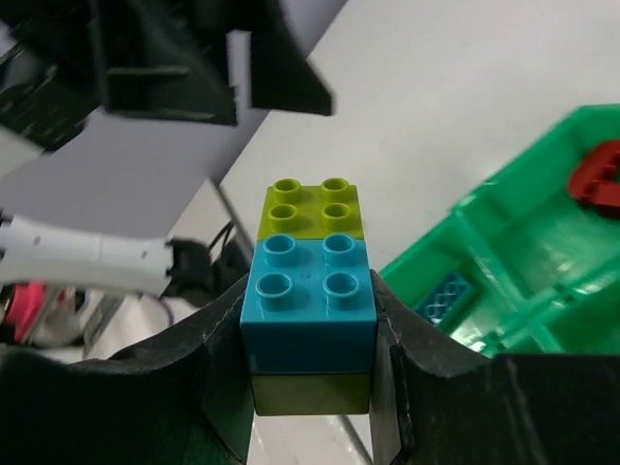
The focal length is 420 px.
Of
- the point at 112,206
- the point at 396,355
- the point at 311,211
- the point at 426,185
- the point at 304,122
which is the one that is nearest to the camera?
the point at 396,355

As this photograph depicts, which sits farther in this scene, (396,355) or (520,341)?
(520,341)

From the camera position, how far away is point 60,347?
161.4 centimetres

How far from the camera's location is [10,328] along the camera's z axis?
1.465 meters

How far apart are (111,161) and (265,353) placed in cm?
79.1

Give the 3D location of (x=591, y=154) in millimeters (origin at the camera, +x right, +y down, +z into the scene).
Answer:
(253, -70, 357)

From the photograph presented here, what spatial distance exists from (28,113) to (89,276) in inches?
10.48

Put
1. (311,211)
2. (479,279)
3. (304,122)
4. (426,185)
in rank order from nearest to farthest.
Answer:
(311,211) < (479,279) < (426,185) < (304,122)

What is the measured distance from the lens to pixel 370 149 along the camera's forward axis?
59.4 cm

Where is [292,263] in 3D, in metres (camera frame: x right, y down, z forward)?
(-0.004, 0.008, 0.107)

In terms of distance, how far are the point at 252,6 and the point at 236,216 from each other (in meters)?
0.538

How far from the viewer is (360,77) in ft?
2.144

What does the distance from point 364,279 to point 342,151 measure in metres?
0.549

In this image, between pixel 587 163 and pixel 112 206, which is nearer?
pixel 587 163

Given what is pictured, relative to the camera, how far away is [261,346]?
0.324ft

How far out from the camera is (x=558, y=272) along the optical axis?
375 millimetres

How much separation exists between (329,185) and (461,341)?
34.6 centimetres

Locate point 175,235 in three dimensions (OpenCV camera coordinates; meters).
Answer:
(-0.292, 0.005, 0.915)

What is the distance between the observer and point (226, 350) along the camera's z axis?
0.090 metres

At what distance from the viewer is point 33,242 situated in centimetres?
49.1

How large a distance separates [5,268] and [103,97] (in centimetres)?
35.9

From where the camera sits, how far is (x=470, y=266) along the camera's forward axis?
43.8 cm

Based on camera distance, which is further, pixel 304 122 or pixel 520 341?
pixel 304 122
